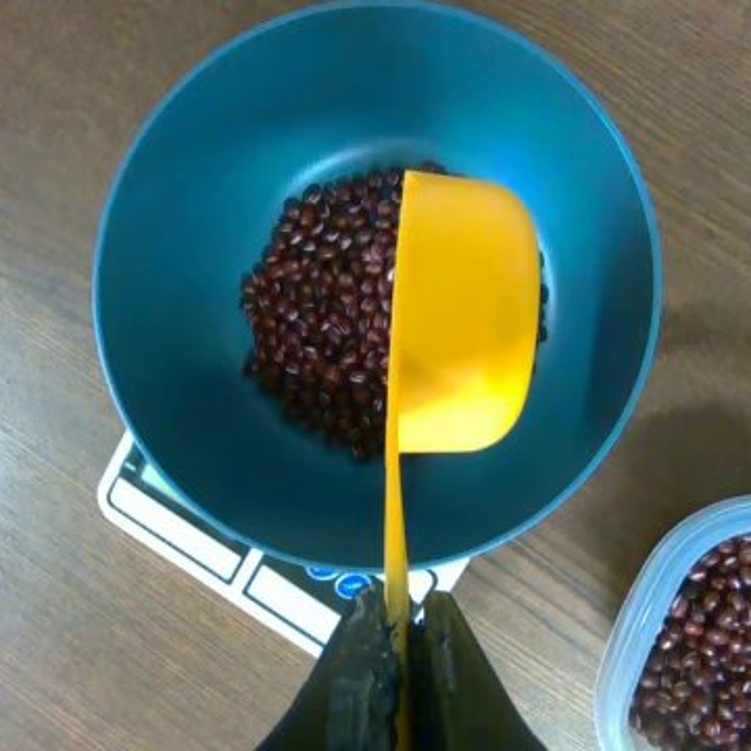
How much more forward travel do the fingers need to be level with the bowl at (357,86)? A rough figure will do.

Roughly 180 millimeters.

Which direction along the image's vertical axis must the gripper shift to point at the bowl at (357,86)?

Up.

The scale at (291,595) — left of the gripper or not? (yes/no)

Yes.

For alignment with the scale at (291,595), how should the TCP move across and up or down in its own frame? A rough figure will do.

Left: 53 millimeters and down: 133 millimeters.

